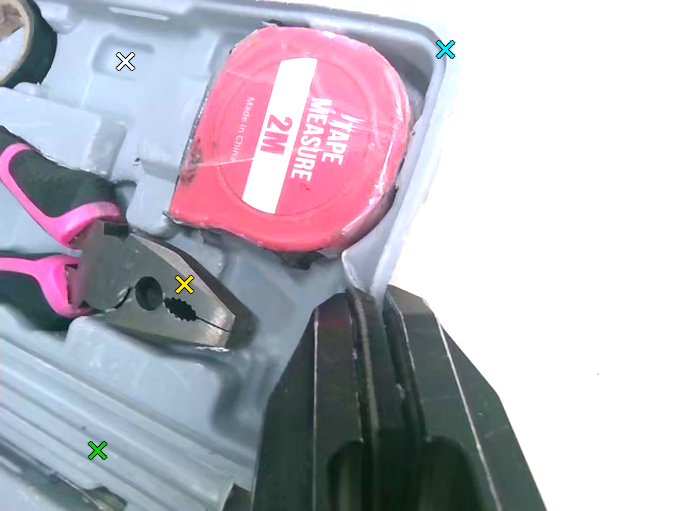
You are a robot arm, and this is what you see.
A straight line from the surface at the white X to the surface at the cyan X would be 11 cm long.
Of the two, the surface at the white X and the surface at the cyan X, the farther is the surface at the white X.
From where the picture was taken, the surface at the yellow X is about 11 cm away.
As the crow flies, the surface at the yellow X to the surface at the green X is 5 cm.
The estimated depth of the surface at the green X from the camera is 10 cm.
